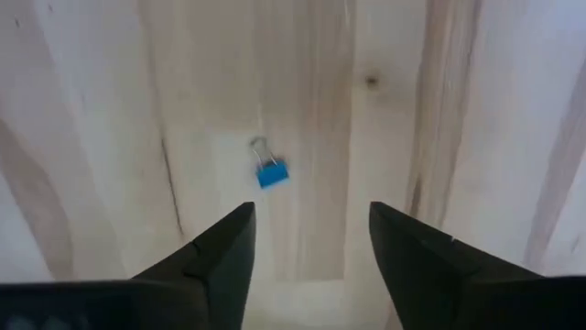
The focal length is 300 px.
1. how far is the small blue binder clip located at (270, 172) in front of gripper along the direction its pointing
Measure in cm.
Approximately 4.8 cm.
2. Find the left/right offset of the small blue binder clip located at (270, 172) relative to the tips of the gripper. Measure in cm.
2.2 cm to the left, more or less.
